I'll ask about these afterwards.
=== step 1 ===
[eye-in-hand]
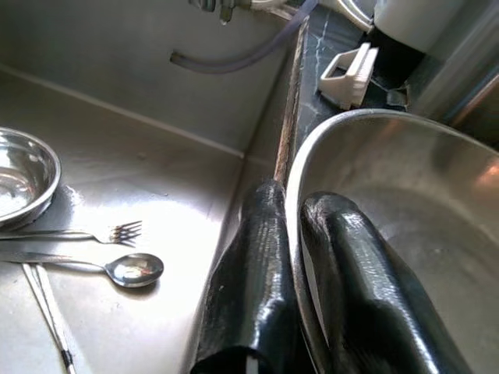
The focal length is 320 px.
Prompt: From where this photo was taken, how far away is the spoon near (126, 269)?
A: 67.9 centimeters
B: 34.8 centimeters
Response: B

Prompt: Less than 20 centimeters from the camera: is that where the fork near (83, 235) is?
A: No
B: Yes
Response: A

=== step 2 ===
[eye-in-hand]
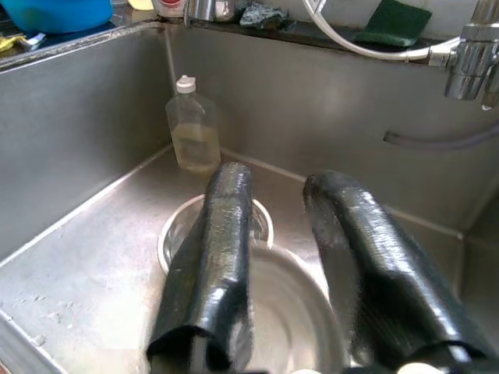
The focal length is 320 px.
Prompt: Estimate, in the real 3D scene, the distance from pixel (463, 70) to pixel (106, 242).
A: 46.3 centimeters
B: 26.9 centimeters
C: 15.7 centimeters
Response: A

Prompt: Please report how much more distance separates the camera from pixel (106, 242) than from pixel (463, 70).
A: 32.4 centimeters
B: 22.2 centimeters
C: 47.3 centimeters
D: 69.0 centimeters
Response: B

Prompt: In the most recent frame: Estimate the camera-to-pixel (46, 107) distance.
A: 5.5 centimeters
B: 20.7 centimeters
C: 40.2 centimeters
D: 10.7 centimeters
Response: C

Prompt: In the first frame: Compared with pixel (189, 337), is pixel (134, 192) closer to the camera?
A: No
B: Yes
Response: A

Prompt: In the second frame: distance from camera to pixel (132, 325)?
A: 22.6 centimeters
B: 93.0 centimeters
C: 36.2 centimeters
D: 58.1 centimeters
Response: C

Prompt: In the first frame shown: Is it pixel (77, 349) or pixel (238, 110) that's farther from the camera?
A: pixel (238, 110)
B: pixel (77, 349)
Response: A

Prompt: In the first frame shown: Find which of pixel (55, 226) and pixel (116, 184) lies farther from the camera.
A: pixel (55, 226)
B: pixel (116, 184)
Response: B

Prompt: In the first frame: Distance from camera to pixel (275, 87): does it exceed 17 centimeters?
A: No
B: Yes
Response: B

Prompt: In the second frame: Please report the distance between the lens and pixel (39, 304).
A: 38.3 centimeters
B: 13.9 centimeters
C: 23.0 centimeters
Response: A

